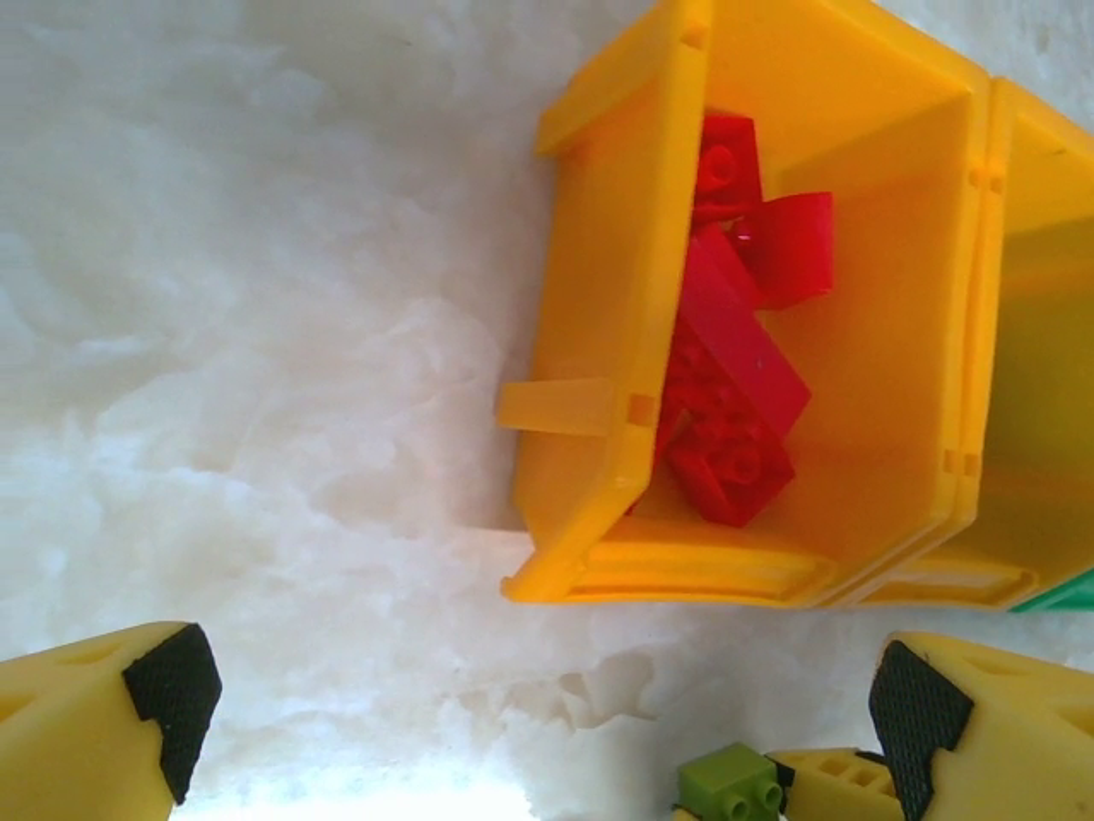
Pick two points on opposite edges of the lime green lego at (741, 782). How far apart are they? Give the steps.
Actual span ≈ 3.7 cm
Opposite edges: (679, 782), (780, 782)
Span in the image = 780 - 679 = 101 px
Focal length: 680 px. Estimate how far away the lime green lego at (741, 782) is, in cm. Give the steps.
Distance from the camera = focal length * actual span / span in the image = 680 * 3.7 / 101 = 24.9 cm
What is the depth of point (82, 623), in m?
0.170
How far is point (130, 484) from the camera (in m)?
0.175
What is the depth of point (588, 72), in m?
0.196
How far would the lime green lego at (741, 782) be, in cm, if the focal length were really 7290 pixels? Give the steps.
Distance from the camera = focal length * actual span / span in the image = 7290 * 3.7 / 101 = 267.1 cm
